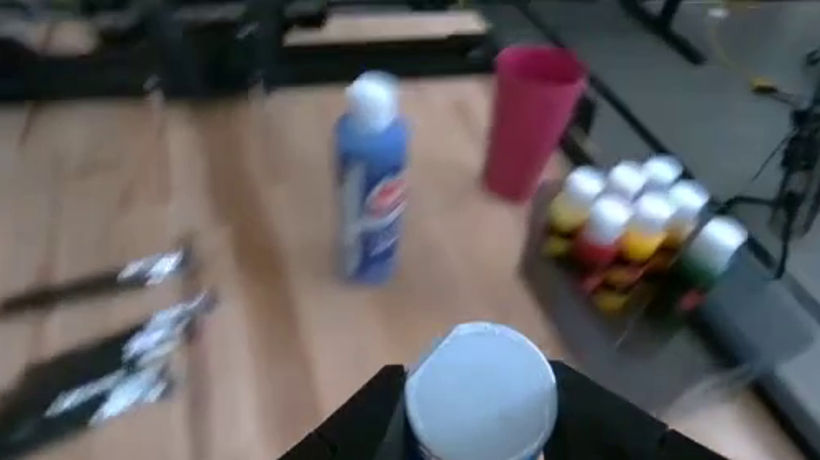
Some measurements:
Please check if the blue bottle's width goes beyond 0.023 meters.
Yes
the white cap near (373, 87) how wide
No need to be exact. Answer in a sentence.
The span of the white cap near (373, 87) from edge to edge is 0.03 meters.
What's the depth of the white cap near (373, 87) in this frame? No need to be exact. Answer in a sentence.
Along the camera's viewing axis, the white cap near (373, 87) is 0.33 meters out.
